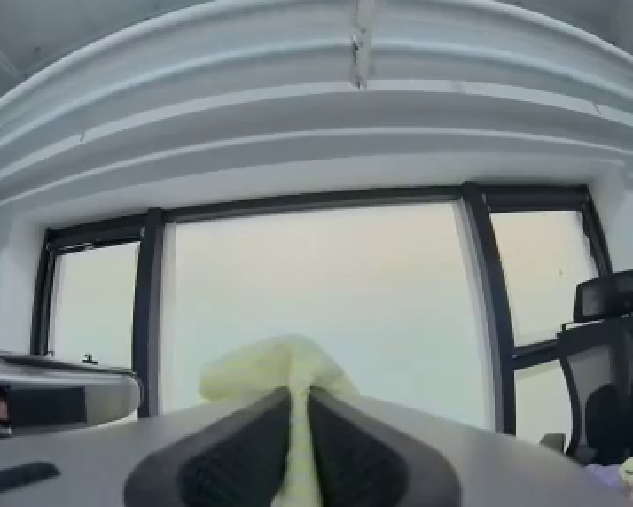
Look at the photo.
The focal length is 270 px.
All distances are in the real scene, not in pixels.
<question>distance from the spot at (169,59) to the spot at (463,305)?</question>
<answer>162.1 cm</answer>
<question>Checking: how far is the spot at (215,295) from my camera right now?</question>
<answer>127.7 cm</answer>
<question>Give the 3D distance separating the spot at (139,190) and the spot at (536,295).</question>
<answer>206.4 cm</answer>
